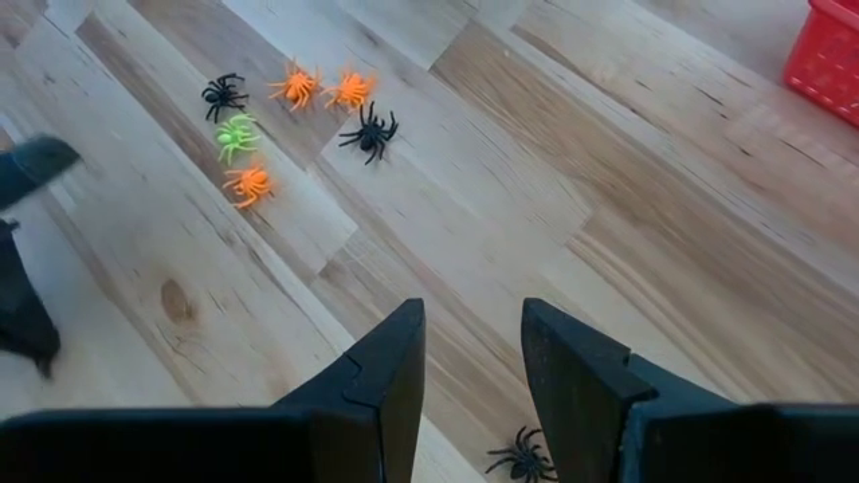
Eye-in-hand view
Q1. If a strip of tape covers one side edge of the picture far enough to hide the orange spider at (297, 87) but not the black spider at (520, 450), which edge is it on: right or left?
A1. Left

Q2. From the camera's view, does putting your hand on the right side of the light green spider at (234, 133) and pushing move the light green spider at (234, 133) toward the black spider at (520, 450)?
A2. No

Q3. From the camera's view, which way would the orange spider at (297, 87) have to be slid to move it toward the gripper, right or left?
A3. Right

